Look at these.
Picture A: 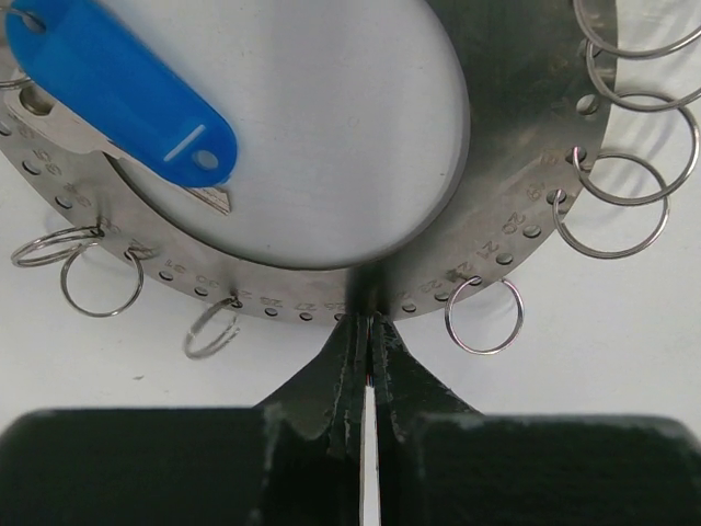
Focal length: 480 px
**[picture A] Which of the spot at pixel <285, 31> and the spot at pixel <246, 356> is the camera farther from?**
the spot at pixel <246, 356>

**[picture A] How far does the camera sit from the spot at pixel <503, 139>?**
9.7 centimetres

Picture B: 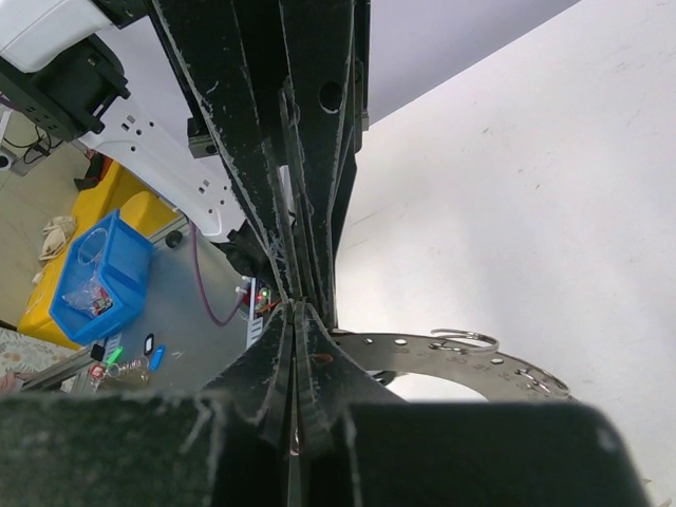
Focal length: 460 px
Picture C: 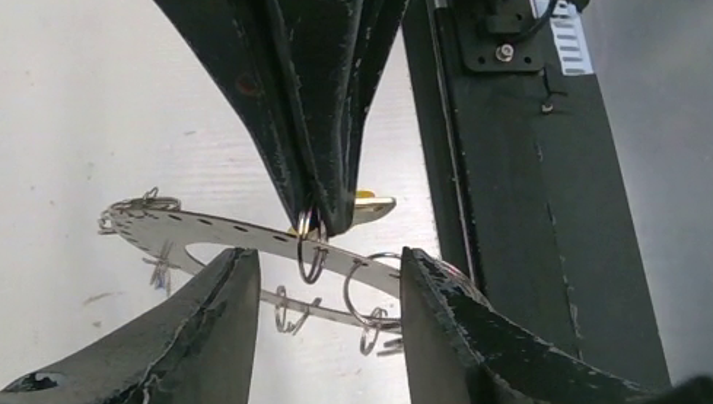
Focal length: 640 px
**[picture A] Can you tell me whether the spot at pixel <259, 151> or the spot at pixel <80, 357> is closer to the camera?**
the spot at pixel <259, 151>

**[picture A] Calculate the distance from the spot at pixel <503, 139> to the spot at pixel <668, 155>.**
3.5 centimetres

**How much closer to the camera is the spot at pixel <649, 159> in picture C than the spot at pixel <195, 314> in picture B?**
23.8 centimetres

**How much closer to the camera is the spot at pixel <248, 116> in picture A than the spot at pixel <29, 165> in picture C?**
31.0 centimetres

